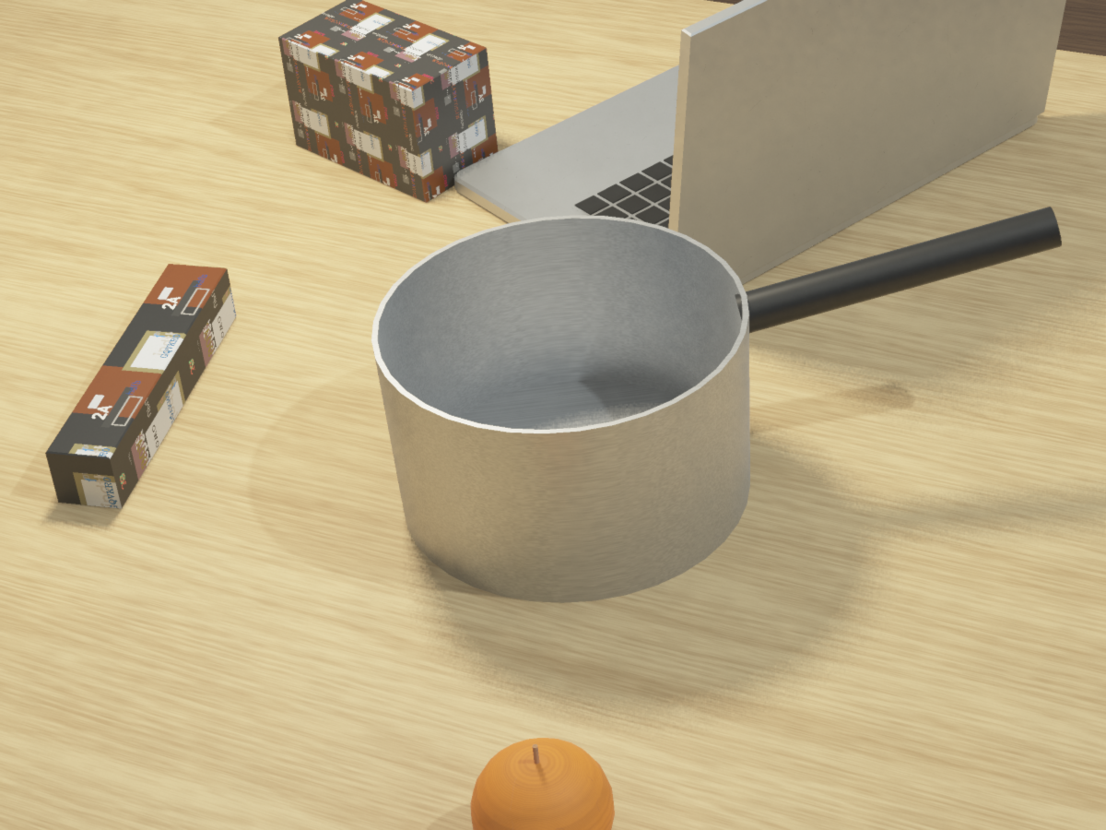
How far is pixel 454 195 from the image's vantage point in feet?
5.254

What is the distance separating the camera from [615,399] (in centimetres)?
140.0

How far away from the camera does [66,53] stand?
180.7cm

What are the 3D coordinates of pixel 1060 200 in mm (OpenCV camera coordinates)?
(323, -136, 1537)

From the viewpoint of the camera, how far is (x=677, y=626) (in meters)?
1.247

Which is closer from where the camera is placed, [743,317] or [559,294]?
[743,317]

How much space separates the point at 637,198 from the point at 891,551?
0.369 metres

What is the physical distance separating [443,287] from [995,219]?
38.8cm

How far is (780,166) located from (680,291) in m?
0.137

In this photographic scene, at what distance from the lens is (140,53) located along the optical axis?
5.897ft

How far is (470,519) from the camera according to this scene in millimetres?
1252

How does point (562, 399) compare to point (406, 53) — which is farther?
point (406, 53)

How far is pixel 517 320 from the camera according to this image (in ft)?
4.553

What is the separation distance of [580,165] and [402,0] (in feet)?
1.012

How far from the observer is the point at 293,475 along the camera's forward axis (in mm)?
1375

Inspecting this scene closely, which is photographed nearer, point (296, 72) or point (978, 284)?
point (978, 284)

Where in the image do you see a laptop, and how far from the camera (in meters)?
[788, 122], 1.422 meters

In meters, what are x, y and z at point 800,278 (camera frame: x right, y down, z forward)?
(0.131, -0.072, 1.278)
